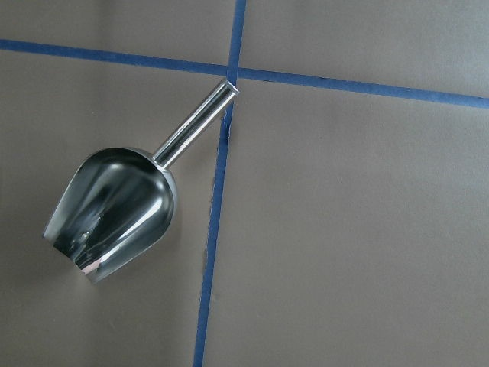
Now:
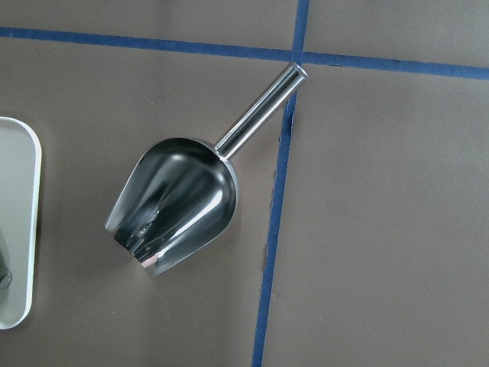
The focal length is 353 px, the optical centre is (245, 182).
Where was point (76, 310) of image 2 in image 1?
[14, 320]
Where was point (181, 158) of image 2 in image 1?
[121, 167]
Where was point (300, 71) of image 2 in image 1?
[231, 88]
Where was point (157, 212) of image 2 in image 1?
[97, 218]
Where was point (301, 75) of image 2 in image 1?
[232, 91]
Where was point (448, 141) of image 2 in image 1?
[368, 152]
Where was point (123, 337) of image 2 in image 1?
[64, 344]
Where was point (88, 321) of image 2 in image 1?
[27, 330]
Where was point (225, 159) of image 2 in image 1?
[163, 168]
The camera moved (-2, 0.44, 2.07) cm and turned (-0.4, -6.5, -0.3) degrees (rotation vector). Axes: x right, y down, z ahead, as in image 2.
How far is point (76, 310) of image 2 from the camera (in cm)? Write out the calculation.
In image 1: (14, 320)
Lens distortion: small
With the camera's turn undone = (14, 320) rotated by (0.4, 6.5, 0.3) degrees = (67, 308)
Shift in x = 67 - 76 = -9 px, too small to triangulate
Estimated depth ≈ 37.4 cm
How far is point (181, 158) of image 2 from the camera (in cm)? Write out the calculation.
In image 1: (121, 167)
Lens distortion: small
With the camera's turn undone = (121, 167) rotated by (0.4, 6.5, 0.3) degrees = (164, 165)
Shift in x = 164 - 181 = -17 px
Pixels from centre = 164 - 245 = -81 px
Depth = (focal length · move right - pixels from centre · move ahead) / shift = (353 · (-2) - (-81) · 2.07) / (-17) = (-706 - (-167.67)) / (-17) = -538.33 / (-17) = 31.7 cm
